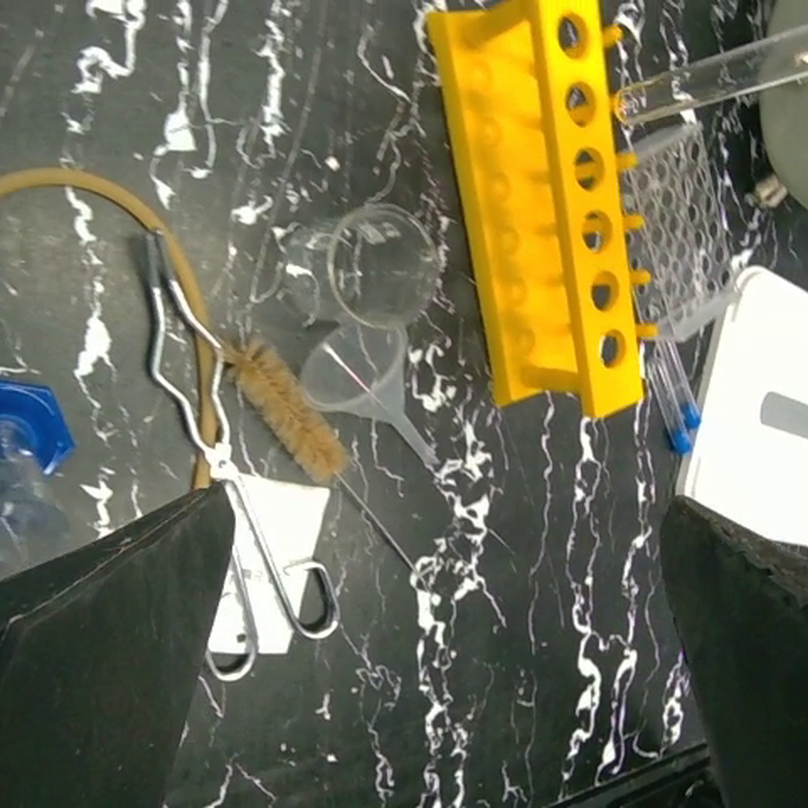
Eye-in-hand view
Input: The gripper tips — how far from the amber rubber tube near (41, 177)?
A. 17 centimetres
B. 11 centimetres
C. 27 centimetres
D. 7 centimetres
Output: C. 27 centimetres
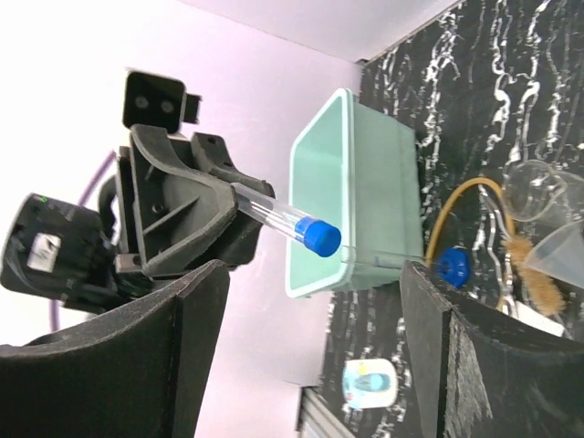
Input: The gripper tips — how far from the funnel near (558, 257)?
A. 58 centimetres
B. 16 centimetres
C. 30 centimetres
D. 112 centimetres
Output: C. 30 centimetres
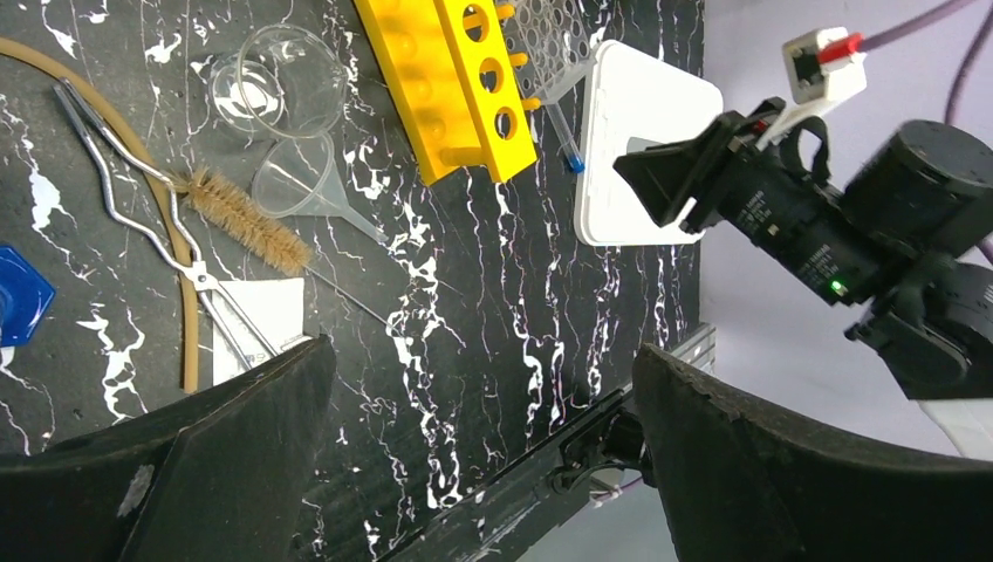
Input: The gripper tips — how far from the funnel near (298, 158)?
A. 6 centimetres
B. 12 centimetres
C. 3 centimetres
D. 25 centimetres
Output: D. 25 centimetres
